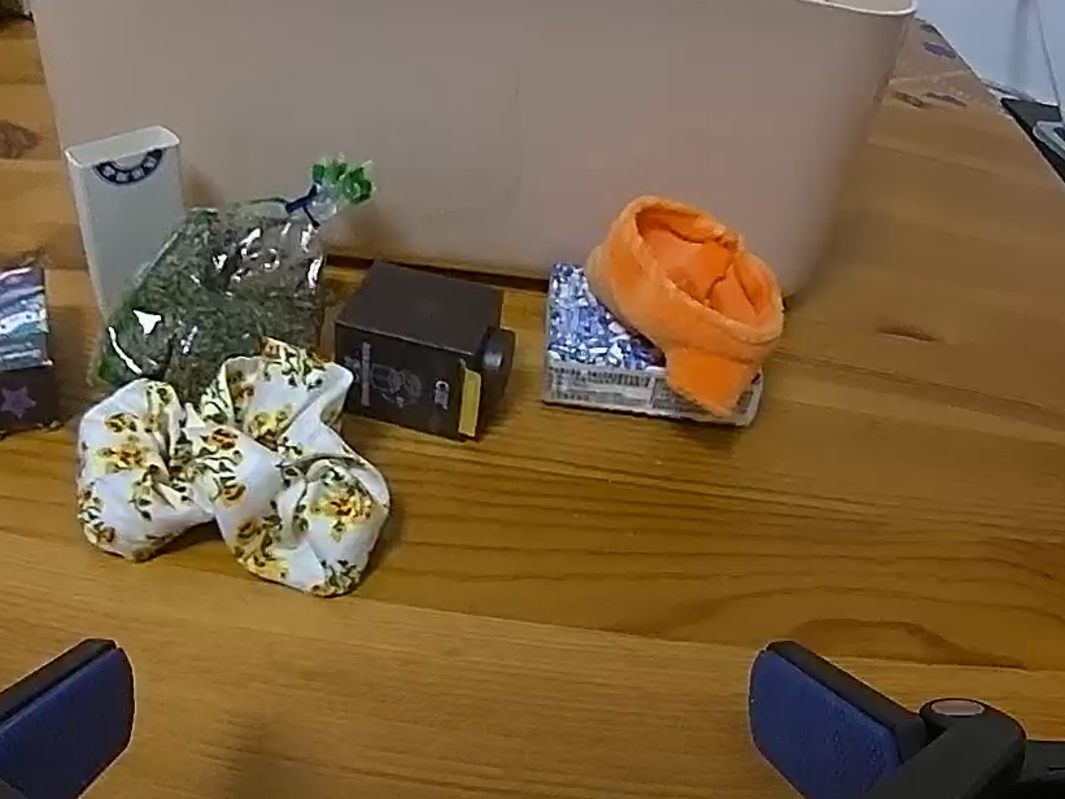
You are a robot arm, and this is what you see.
<question>Putting the floral scrunchie and the blue-patterned packet near (598, 357) in a lunchbox without changing their sideways order in the image, on which side does the floral scrunchie end up: right or left?</question>
<answer>left</answer>
<question>If I push the small purple carton near (14, 357) from its right side, will it move away from the centre or toward the centre of the photo?</question>
<answer>away from the centre</answer>
<question>From the camera's view, which side of the floral scrunchie should I push, left or right, to slide it away from the blue-patterned packet near (598, 357)?</question>
<answer>right</answer>
<question>If this photo were flipped horizontally, which side would the small purple carton near (14, 357) be on, right or left?</question>
<answer>right</answer>
